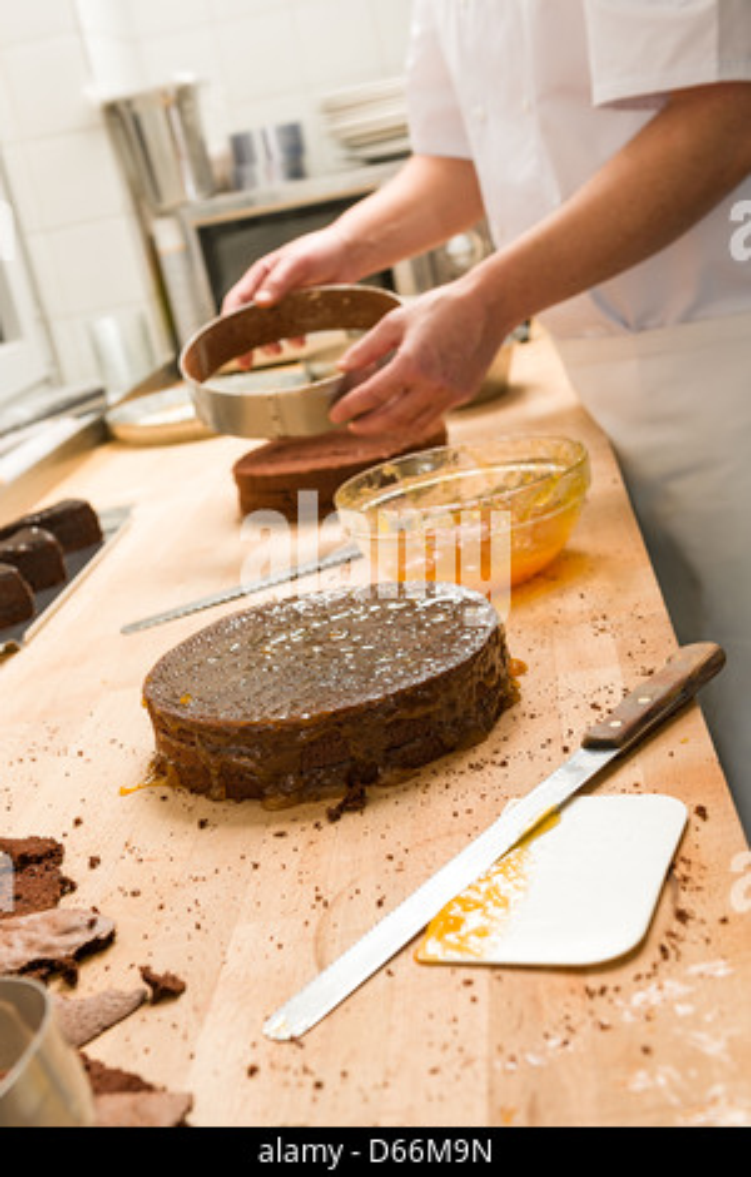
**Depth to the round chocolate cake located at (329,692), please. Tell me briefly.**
Somewhere near 1180 millimeters.

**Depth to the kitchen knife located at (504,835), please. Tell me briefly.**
Somewhere near 1076 millimeters.

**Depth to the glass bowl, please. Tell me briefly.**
Somewhere near 1435 millimeters.

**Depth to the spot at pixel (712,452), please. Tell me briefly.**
Somewhere near 1727 millimeters.

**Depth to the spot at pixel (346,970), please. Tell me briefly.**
Somewhere near 995 millimeters.

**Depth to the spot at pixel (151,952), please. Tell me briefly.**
Somewhere near 1054 millimeters.

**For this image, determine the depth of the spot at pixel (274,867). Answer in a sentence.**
The spot at pixel (274,867) sits about 1110 millimeters away.

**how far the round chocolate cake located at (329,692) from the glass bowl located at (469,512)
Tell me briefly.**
About 300 millimeters apart.

